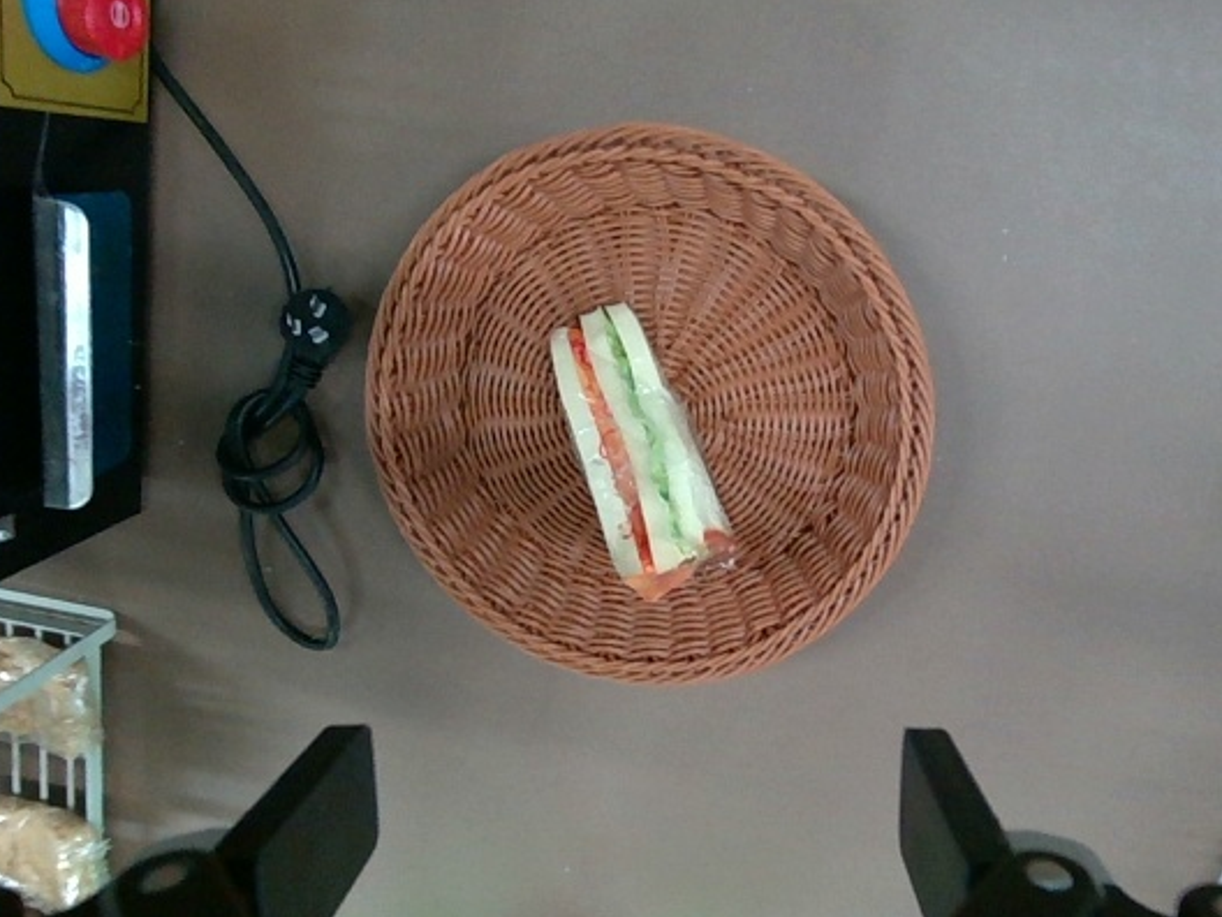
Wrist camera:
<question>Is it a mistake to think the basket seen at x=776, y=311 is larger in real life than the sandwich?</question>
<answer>No.</answer>
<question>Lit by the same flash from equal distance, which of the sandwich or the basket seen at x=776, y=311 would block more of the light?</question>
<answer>The basket.</answer>
